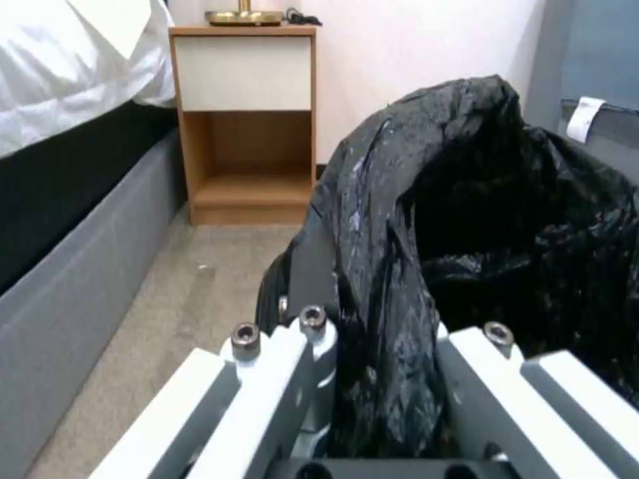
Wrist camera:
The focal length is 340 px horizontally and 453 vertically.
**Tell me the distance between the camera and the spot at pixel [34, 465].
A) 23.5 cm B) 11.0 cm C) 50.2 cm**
C) 50.2 cm

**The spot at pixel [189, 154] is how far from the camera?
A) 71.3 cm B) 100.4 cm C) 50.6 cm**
B) 100.4 cm

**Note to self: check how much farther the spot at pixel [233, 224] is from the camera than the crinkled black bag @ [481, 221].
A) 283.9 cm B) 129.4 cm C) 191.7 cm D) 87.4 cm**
D) 87.4 cm

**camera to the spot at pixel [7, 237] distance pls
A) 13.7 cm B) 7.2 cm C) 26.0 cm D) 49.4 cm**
D) 49.4 cm

